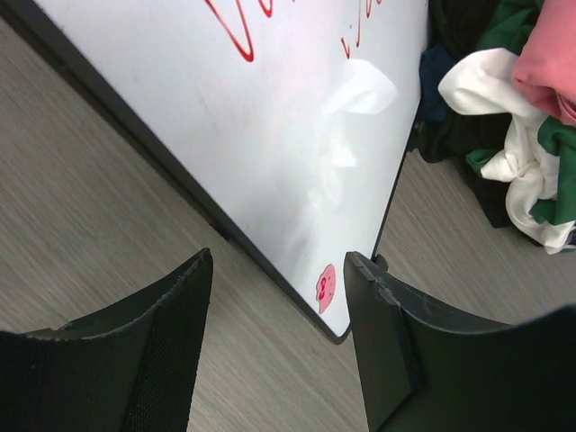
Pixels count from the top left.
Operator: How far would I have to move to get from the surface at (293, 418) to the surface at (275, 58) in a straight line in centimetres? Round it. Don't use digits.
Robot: twenty-seven centimetres
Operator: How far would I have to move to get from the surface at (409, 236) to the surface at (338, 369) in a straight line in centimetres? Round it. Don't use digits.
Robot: fifteen centimetres
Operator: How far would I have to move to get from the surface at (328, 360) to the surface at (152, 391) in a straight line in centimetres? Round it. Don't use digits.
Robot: twenty-five centimetres
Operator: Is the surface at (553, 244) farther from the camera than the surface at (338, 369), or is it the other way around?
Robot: the surface at (553, 244)
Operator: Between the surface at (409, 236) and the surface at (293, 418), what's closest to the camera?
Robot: the surface at (293, 418)
